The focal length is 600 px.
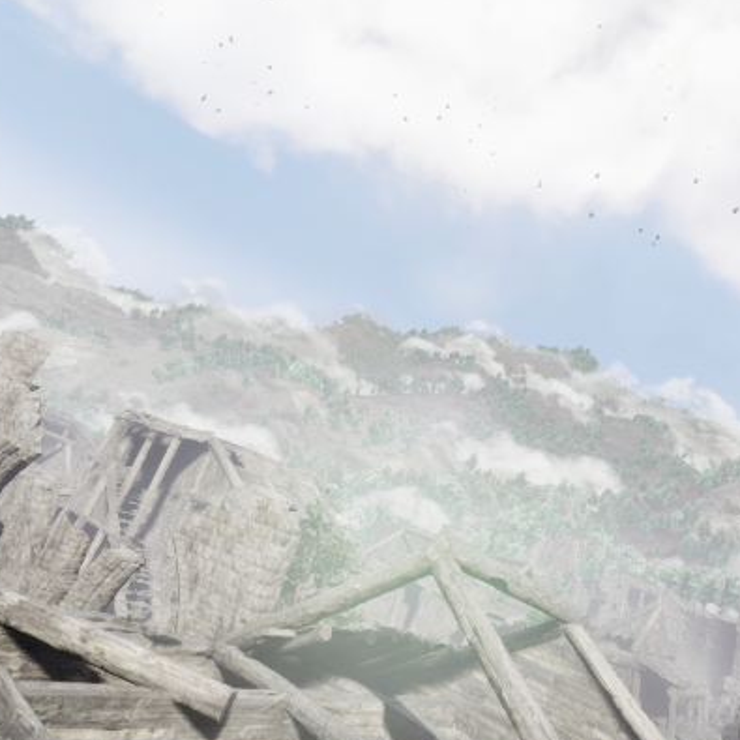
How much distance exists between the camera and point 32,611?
31.8ft

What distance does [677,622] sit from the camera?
2966 inches

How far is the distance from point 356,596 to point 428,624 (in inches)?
1285

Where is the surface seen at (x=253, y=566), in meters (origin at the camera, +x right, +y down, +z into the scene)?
(-2.58, 4.65, 14.79)

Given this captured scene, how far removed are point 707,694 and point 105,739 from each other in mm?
41454

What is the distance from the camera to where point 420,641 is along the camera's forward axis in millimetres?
13428

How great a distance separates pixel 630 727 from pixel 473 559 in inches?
183

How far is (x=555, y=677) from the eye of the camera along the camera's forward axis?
40.7ft

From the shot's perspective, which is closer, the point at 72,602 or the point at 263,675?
the point at 263,675

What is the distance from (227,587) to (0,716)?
7.96 metres

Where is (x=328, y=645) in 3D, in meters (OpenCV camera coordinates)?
(-0.70, 5.55, 12.45)

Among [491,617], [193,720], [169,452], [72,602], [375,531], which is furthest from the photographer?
[375,531]

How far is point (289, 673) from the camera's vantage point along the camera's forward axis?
13.4 metres

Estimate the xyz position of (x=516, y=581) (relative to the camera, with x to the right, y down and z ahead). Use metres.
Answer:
(2.86, 4.06, 11.27)

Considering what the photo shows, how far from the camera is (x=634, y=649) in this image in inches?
1268

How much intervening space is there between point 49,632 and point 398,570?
16.9ft

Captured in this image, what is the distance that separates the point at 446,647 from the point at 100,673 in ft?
23.6

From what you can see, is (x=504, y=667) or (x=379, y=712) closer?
(x=504, y=667)

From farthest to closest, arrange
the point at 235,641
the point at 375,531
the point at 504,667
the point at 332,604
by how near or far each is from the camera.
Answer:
the point at 375,531 > the point at 235,641 > the point at 332,604 > the point at 504,667

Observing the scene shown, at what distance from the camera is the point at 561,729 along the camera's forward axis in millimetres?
11865

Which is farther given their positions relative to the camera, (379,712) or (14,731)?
(379,712)

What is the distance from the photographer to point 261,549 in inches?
586

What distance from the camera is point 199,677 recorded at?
9.07 metres
